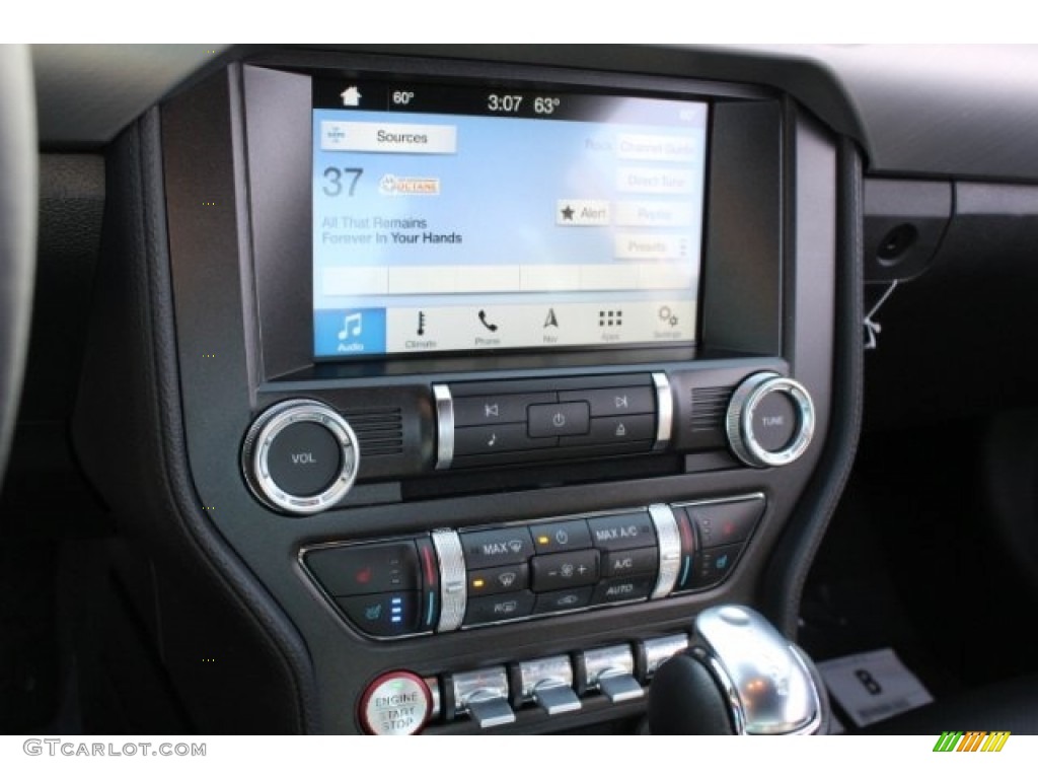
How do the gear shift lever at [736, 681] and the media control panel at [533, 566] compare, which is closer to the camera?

the gear shift lever

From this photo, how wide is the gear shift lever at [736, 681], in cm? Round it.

about 7 centimetres

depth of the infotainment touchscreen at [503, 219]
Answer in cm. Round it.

about 75 centimetres

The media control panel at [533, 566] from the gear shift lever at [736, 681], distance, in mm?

about 136 millimetres

